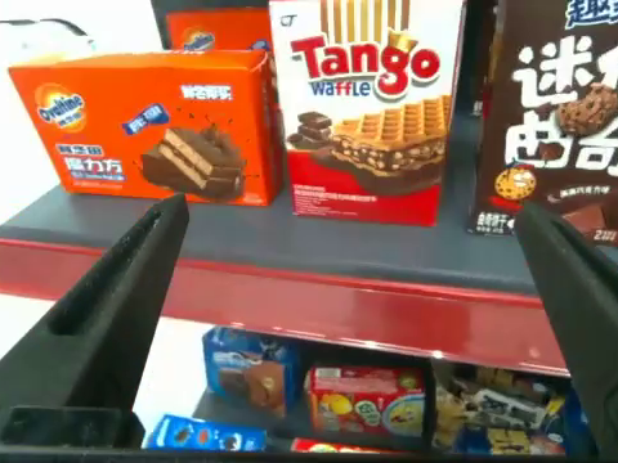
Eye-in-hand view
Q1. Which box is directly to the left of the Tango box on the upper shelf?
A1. the orange Ovaltine box

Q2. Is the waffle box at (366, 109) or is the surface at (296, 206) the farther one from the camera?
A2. The surface at (296, 206)

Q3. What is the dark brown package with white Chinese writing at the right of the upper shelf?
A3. It is a box of snacks with cookies pictured on it.

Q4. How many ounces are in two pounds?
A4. There are 32 ounces in two pounds.

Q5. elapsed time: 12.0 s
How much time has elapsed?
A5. The elapsed time is 12.0 s.

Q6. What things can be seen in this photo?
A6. There are two dark gripper fingers, shelves with a red front edge, and several boxes and packets of snacks.

